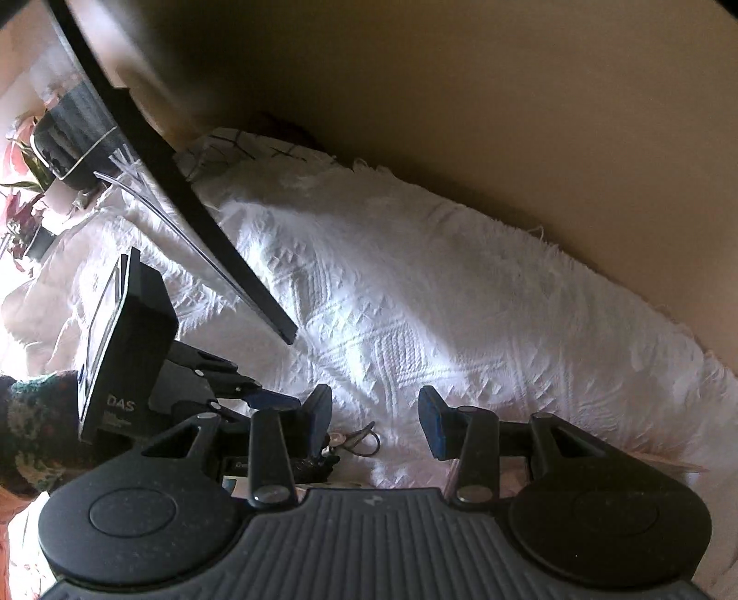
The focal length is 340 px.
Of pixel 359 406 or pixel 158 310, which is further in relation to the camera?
pixel 359 406

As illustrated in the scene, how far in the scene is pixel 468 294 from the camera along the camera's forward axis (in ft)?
0.720

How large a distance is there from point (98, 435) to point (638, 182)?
0.327 meters

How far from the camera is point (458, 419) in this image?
0.090m

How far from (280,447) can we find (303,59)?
0.248 meters

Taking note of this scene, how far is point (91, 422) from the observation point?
5.24 inches

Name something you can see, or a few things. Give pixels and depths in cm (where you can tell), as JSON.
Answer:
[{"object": "dark patterned sleeve", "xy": [32, 429]}, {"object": "tan wall", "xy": [507, 115], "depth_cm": 15.0}]

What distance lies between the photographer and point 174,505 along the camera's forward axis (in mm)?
45

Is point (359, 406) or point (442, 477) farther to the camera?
point (359, 406)

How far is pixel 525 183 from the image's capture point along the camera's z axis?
18.4 centimetres

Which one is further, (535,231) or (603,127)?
(535,231)

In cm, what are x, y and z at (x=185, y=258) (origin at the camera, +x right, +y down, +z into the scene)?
(-22.8, -5.7, 36.5)

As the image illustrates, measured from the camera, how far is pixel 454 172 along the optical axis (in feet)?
0.712

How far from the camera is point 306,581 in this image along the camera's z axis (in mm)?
35

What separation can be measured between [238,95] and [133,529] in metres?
0.367

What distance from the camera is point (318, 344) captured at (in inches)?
12.05

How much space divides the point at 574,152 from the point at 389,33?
119 millimetres

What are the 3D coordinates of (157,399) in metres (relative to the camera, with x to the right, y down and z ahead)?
(-0.132, 0.058, 0.172)
